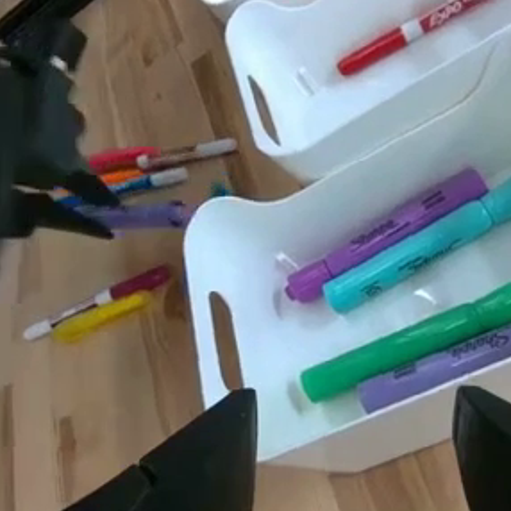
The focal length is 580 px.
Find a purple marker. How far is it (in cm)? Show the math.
Location: (465, 186)
Opposite edges: (288, 296), (479, 176)
Size in the image = √((479 - 288)² + (296 - 176)²) = 226 px
Real size ≈ 11.9 cm
Depth = focal length × real size / size in the image = 580 × 11.9 / 226 = 30.5 cm
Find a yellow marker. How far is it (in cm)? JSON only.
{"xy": [72, 329], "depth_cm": 41.6}
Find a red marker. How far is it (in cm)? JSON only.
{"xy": [397, 40], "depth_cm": 37.1}
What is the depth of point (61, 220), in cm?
36.3
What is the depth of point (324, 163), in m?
0.284
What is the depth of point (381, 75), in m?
0.376
